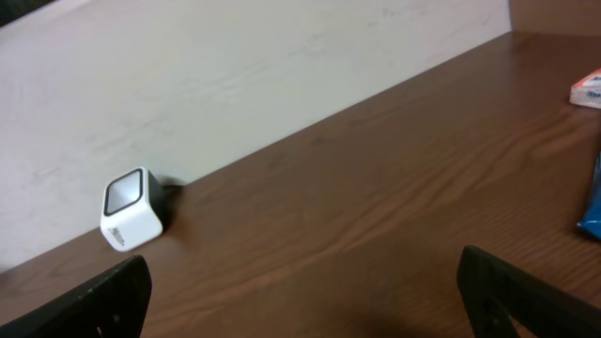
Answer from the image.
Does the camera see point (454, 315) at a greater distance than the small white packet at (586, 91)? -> no
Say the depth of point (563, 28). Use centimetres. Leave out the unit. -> 51.0
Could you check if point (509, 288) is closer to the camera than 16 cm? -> yes
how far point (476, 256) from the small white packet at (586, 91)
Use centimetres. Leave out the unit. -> 39.3
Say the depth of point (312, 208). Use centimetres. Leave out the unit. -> 40.2
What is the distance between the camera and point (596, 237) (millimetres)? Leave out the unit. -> 233
